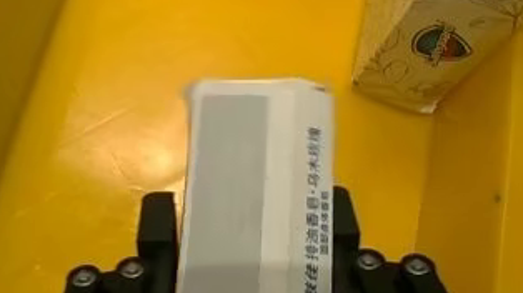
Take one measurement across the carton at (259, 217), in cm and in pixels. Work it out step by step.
Real size ≈ 3.5 cm
Opposite edges: (183, 216), (331, 218)
Size in the image = √((331 − 183)² + (218 − 216)²) = 148 px
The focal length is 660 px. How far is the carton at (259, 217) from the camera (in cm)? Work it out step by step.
Distance = focal length × real size ÷ size in the image = 660 × 3.5 ÷ 148 = 15.6 cm
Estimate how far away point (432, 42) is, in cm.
21.1
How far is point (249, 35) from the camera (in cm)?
26.3
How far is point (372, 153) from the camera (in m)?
0.249
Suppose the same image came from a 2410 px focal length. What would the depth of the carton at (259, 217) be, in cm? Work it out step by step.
Distance = focal length × real size ÷ size in the image = 2410 × 3.5 ÷ 148 = 57.0 cm
